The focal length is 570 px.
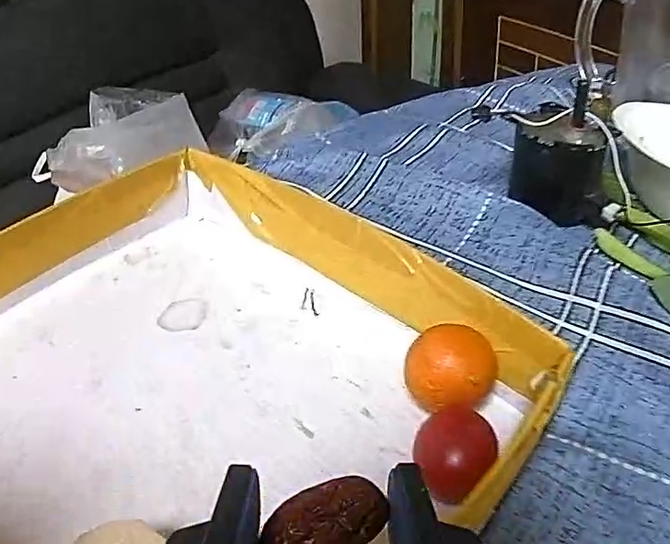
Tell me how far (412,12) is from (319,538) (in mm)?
1405

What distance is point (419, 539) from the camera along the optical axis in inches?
3.40

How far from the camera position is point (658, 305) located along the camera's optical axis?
256 mm

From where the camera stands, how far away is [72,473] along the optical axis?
0.18m

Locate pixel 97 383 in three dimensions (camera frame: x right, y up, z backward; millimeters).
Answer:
(-99, -45, -219)

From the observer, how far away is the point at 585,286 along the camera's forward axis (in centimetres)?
26.2

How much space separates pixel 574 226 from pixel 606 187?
3.3 centimetres

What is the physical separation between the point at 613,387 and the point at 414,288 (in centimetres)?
9.7

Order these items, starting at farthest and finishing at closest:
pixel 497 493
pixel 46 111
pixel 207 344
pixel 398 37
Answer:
pixel 398 37 > pixel 46 111 > pixel 207 344 > pixel 497 493

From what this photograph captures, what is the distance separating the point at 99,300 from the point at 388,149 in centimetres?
21.9

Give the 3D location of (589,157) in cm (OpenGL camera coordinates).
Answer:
(14.4, 6.8, -29.7)

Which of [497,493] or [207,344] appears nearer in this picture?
[497,493]

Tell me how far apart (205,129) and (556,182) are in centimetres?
71.8

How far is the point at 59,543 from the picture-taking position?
160mm

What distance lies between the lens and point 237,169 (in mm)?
282

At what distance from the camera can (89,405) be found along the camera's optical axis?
0.687 feet

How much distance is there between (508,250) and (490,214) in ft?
0.09

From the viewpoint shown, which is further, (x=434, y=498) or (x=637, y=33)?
(x=637, y=33)

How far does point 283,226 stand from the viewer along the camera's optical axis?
0.905 ft

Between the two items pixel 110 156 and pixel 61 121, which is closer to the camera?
pixel 110 156

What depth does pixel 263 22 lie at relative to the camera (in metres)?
1.07

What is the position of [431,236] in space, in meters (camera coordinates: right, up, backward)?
(0.053, 0.021, -0.314)

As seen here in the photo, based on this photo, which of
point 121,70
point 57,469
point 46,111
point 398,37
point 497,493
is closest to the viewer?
point 497,493
